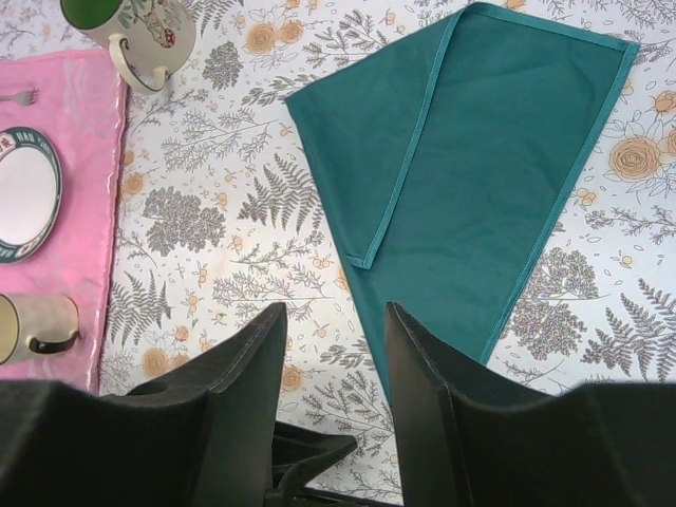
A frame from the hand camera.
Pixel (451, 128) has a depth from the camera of 425 mm.
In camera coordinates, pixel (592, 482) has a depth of 34 mm.
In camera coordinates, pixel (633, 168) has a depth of 372 mm.
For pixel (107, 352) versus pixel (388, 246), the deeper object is pixel (107, 352).
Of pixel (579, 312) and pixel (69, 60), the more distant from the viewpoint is pixel (69, 60).
